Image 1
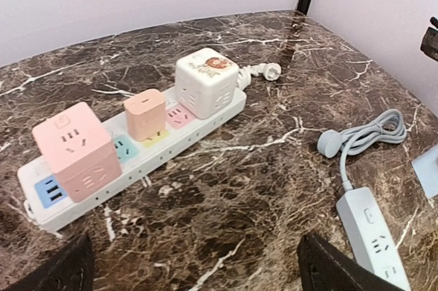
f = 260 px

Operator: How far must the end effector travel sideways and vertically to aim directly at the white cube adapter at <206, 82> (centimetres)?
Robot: right: 0.9 and up: 1.2
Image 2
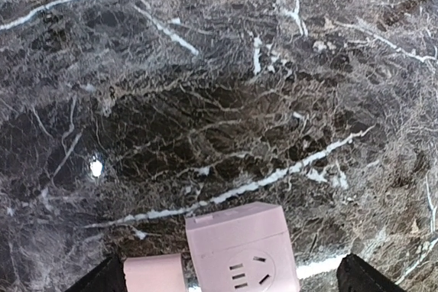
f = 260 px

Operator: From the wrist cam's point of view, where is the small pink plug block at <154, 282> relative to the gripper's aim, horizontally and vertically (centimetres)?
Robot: left: 5.4 and down: 6.8
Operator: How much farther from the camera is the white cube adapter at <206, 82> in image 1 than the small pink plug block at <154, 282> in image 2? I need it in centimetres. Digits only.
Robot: 10.8
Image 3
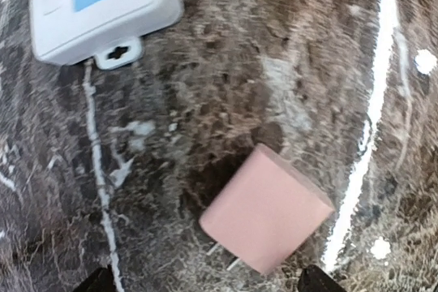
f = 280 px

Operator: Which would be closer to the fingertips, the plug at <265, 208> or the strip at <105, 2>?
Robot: plug
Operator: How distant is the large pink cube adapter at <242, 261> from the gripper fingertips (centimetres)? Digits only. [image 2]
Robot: 4.9
